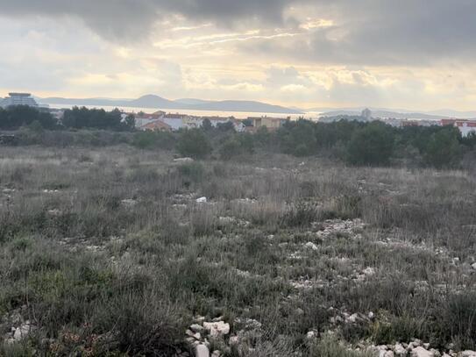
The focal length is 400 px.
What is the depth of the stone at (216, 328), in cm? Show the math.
Edge pixels: (203, 327), (229, 326)
Real size ≈ 24.0 cm
Size in the image = √((229 − 203)² + (327 − 326)²) = 26 px
Depth = focal length × real size / size in the image = 400 × 24.0 / 26 = 369.2 cm
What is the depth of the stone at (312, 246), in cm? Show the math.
Edge pixels: (304, 243), (318, 248)
Real size ≈ 23.5 cm
Size in the image = √((318 − 304)² + (248 − 243)²) = 15 px
Depth = focal length × real size / size in the image = 400 × 23.5 / 15 = 626.7 cm
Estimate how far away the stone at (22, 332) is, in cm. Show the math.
Edge pixels: (12, 336), (31, 325)
Real size ≈ 17.5 cm
Size in the image = √((31 − 12)² + (336 − 325)²) = 22 px
Depth = focal length × real size / size in the image = 400 × 17.5 / 22 = 318.2 cm
